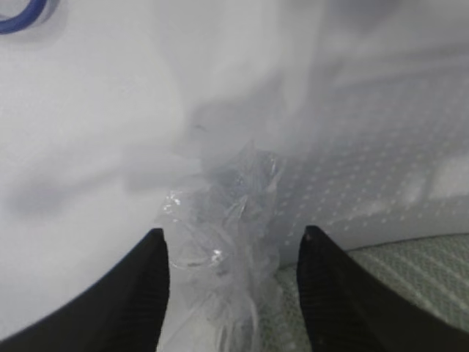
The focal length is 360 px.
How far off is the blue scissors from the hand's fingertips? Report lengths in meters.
0.102 metres, roughly.

